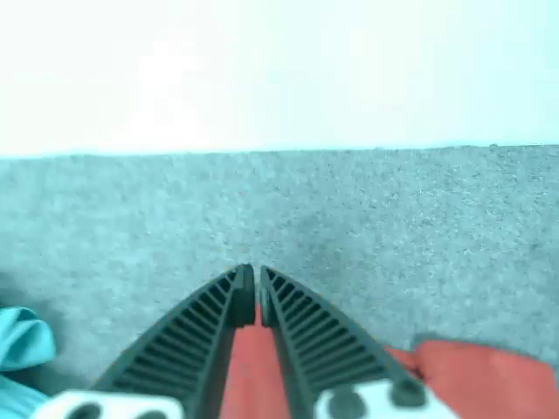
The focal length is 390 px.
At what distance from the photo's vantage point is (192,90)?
0.346 m

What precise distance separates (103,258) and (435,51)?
1.121ft

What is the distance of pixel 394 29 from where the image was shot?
318 millimetres

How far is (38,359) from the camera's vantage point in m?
0.287

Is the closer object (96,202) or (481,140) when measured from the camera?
(96,202)

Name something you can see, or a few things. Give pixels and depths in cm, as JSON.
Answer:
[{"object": "red shirt", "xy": [254, 374], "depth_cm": 31.3}, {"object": "white wall", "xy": [280, 70], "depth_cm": 34.0}]

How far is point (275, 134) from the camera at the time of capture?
0.411 m

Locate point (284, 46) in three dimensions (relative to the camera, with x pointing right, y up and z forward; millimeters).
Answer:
(5, 132, 319)

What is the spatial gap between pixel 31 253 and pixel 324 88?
29.8cm

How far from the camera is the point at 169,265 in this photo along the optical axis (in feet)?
1.153

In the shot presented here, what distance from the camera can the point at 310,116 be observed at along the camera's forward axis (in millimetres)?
394

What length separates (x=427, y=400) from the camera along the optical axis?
72 mm

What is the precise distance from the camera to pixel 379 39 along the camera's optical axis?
12.77 inches

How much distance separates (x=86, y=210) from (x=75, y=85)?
0.368ft

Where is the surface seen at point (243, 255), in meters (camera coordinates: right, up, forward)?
(-0.032, -0.041, 0.363)

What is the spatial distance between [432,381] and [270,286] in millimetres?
253

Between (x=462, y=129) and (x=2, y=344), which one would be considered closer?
(x=2, y=344)
